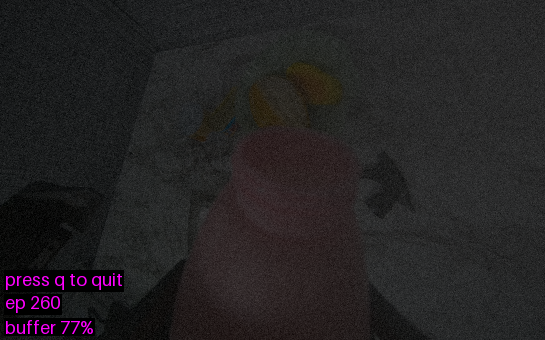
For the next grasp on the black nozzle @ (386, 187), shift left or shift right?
Right
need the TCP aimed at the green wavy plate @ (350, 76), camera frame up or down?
Up
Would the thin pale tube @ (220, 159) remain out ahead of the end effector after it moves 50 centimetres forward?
No
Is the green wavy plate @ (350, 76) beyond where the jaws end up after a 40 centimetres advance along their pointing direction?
No
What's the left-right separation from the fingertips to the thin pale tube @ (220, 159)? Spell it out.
Left eleven centimetres
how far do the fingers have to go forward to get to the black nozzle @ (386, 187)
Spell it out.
Nineteen centimetres
